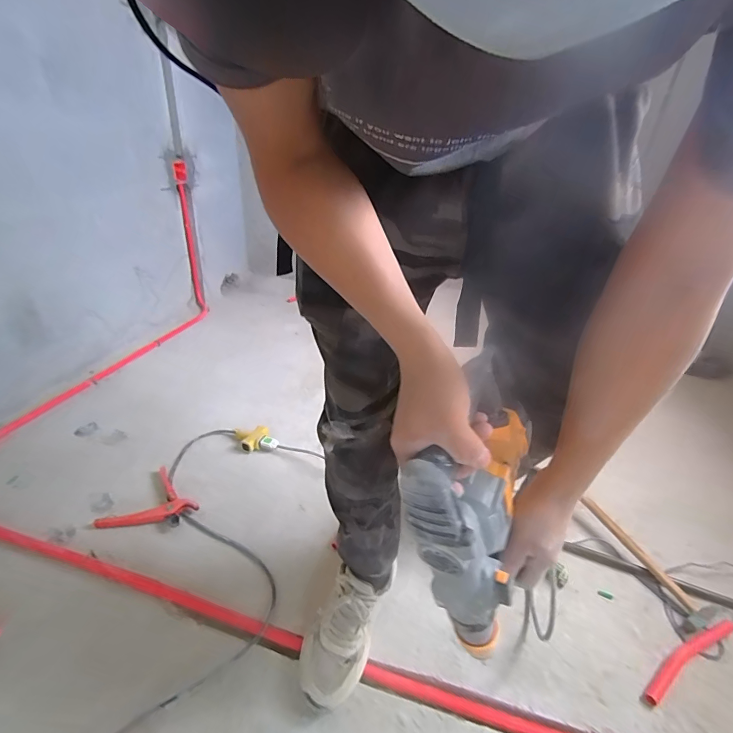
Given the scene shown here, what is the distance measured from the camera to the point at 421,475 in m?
0.313

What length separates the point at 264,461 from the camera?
1.080m

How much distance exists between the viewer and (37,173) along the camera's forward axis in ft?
3.517

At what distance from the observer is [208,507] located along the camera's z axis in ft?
3.073

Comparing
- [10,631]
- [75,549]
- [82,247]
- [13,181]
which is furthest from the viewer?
[82,247]

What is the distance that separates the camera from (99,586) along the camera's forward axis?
0.775 m

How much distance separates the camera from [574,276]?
17.99 inches

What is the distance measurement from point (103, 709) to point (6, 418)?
976 millimetres

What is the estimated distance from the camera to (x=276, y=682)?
0.650 metres

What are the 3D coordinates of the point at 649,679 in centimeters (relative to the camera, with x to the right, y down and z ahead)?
(50.5, 55.8, 69.3)

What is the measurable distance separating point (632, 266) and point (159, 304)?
1.721m

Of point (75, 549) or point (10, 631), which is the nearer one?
point (10, 631)

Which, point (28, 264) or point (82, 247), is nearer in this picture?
point (28, 264)

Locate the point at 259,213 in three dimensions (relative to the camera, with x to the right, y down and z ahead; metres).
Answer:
(-0.579, -0.826, 2.099)

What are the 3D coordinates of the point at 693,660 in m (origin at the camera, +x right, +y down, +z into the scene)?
(0.609, 0.547, 0.723)

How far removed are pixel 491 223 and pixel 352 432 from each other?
1.036 feet

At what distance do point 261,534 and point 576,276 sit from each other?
825mm

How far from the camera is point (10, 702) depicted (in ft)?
1.999

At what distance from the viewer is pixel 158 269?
1615 mm

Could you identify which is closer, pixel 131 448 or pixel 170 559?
pixel 170 559

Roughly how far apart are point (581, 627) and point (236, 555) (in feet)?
2.375

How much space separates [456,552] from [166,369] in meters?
1.426

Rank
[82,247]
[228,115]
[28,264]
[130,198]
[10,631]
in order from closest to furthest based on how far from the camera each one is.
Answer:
1. [10,631]
2. [28,264]
3. [82,247]
4. [130,198]
5. [228,115]
